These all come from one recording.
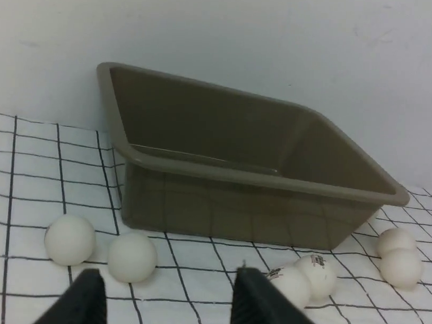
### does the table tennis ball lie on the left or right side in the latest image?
left

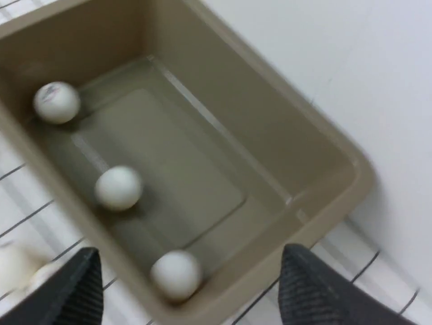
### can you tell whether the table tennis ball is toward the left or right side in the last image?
left

